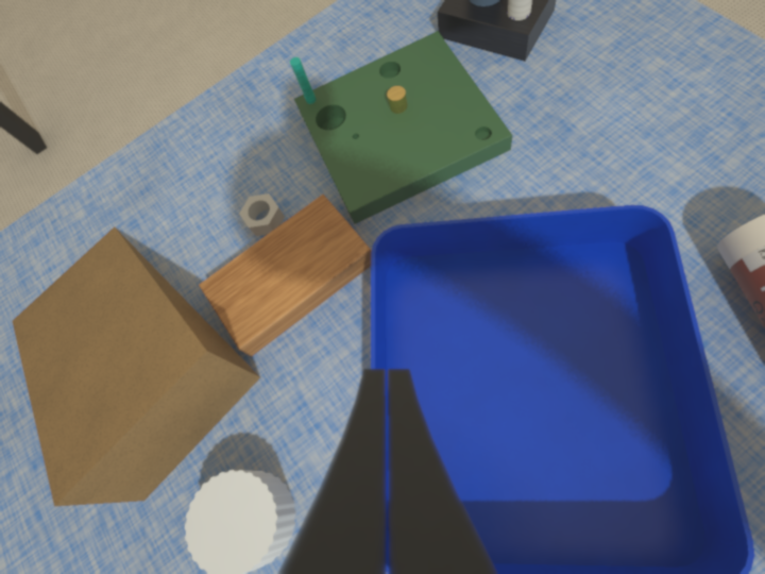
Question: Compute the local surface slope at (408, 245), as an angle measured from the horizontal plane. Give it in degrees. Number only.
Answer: 90

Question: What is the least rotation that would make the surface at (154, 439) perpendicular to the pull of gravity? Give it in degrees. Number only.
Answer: 90

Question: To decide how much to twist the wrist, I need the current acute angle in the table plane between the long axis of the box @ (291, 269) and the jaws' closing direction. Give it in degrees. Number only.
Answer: 37

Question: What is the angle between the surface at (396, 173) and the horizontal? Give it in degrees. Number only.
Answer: 0

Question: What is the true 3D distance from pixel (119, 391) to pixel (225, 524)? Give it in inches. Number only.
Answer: 4

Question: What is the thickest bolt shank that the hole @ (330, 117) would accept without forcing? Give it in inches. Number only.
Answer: 1

